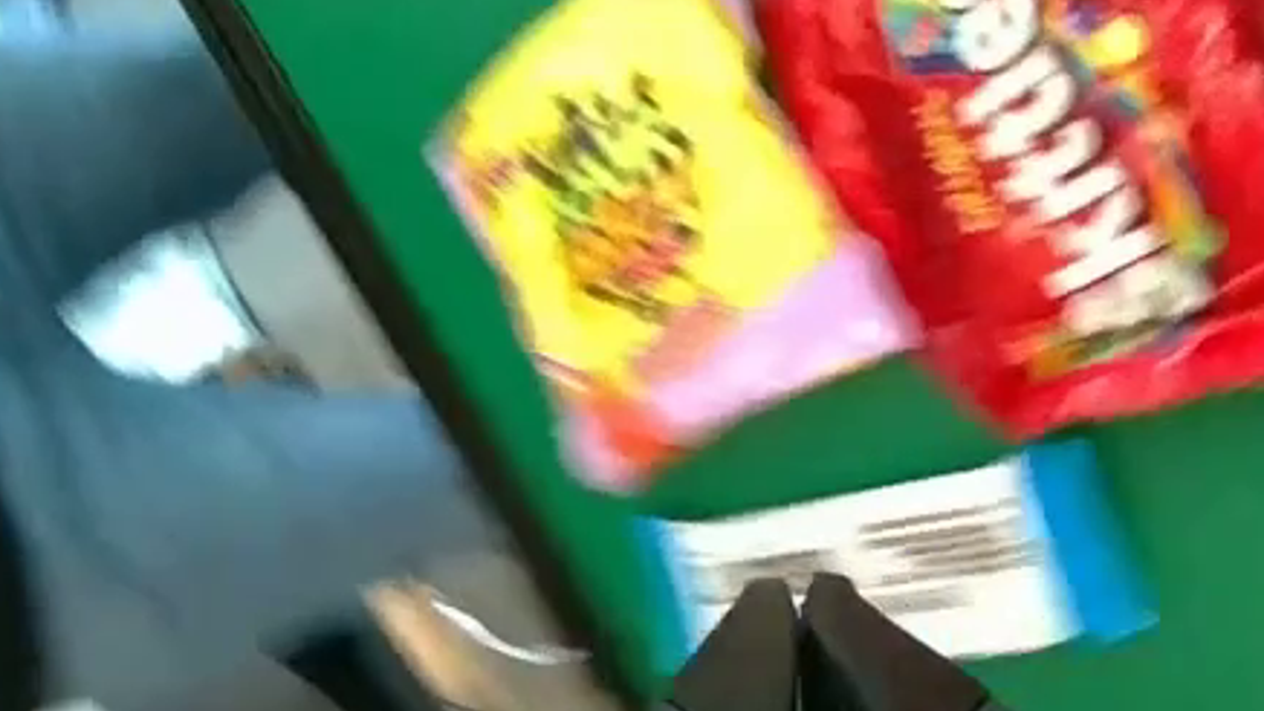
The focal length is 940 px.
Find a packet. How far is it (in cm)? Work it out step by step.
Location: (701, 296)
Edges: (547, 12), (751, 408)
Span in pixels = √((751 - 547)² + (408 - 12)²) = 445 px
True span ≈ 7.8 cm
Depth = focal length · true span / span in pixels = 940 · 7.8 / 445 = 16.5 cm
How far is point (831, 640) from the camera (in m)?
0.085
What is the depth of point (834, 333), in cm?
14.7
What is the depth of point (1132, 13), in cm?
11.2
